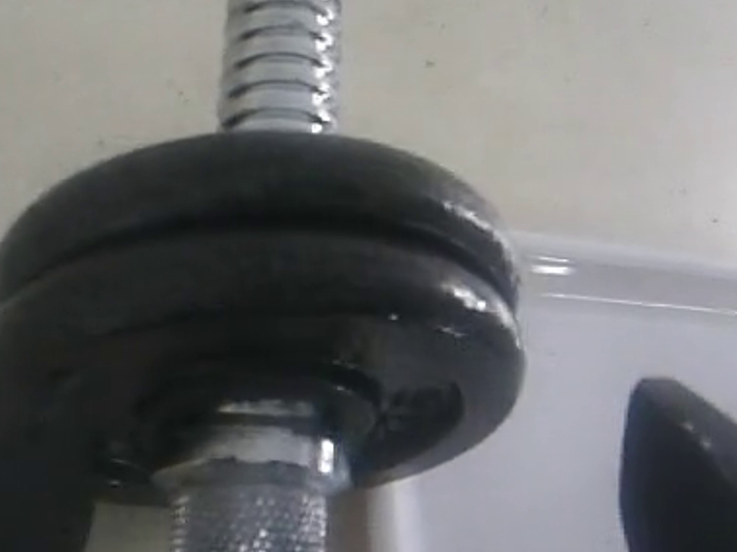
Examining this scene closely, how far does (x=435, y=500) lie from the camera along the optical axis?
22.9cm

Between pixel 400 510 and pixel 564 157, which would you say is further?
pixel 564 157

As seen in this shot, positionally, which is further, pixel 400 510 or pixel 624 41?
pixel 624 41

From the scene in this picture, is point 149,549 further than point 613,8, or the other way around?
point 613,8

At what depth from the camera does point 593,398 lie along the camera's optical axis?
259 mm

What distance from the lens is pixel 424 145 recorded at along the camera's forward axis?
269mm

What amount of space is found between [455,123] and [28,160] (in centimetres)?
11.9

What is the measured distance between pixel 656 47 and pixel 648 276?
9.2 centimetres

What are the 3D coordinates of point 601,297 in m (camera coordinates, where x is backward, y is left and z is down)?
(-0.274, -0.067, 0.006)

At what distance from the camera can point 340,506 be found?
0.715 feet

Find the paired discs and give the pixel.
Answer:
[248, 293]

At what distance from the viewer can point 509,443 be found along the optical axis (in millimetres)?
243

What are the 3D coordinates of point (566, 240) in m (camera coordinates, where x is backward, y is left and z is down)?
(-0.276, -0.057, -0.010)

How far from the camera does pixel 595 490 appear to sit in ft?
0.816

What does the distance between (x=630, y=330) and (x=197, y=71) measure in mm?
140

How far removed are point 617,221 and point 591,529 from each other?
0.308ft

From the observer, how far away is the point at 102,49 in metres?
0.238

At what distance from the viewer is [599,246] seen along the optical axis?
0.281 metres
